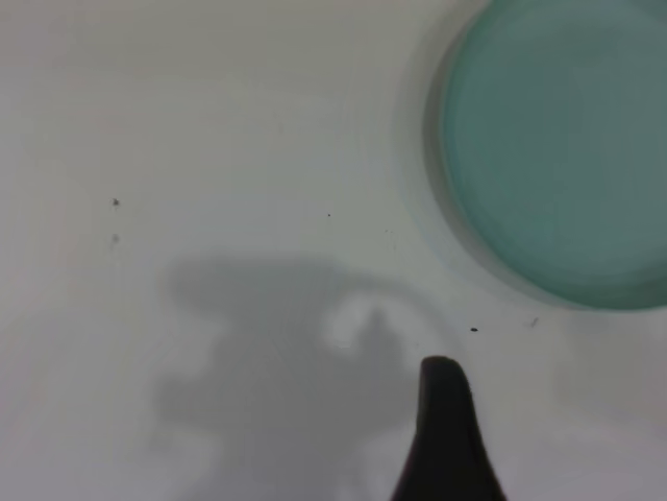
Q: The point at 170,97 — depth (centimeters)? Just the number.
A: 36.9
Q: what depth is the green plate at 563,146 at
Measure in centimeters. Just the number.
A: 38.2
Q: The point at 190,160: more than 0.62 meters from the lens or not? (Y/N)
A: N
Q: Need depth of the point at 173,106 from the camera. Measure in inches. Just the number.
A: 14.5
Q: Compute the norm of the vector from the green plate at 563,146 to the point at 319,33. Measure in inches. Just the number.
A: 6.3
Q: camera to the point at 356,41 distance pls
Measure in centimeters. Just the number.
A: 37.9
